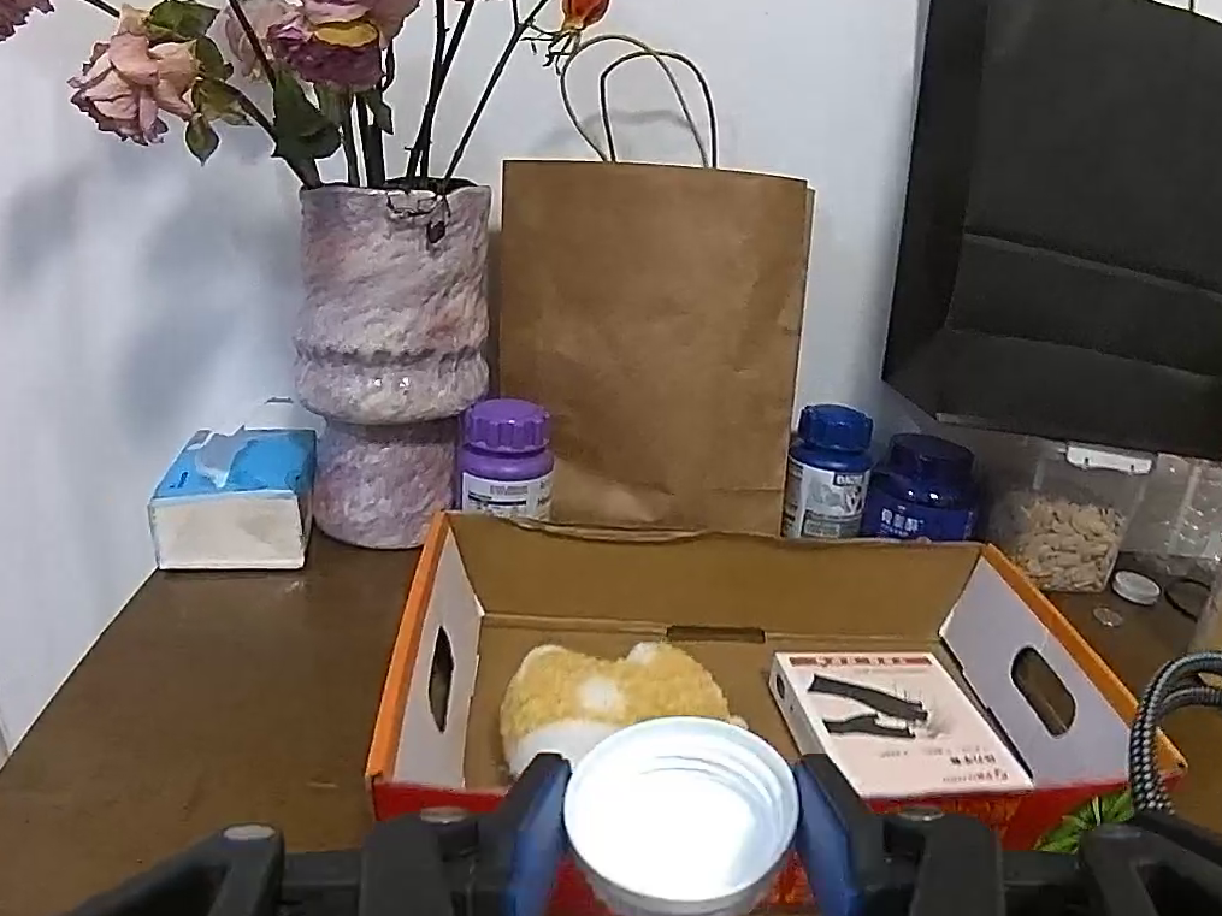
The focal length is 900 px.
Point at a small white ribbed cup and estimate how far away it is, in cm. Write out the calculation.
Position in the image: (683, 827)
Edges: (577, 858), (796, 785)
Apparent size = √((796 − 577)² + (858 − 785)²) = 231 px
Actual size ≈ 3.5 cm
Depth = focal length × actual size / apparent size = 900 × 3.5 / 231 = 13.6 cm
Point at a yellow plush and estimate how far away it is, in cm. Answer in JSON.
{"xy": [614, 698], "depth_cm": 36.8}
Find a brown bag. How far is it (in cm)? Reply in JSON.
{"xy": [656, 349], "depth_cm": 57.3}
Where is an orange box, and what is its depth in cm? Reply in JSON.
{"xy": [582, 571], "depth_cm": 50.2}
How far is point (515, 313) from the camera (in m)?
0.581
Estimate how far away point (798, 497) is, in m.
0.645
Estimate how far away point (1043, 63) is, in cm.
48.1
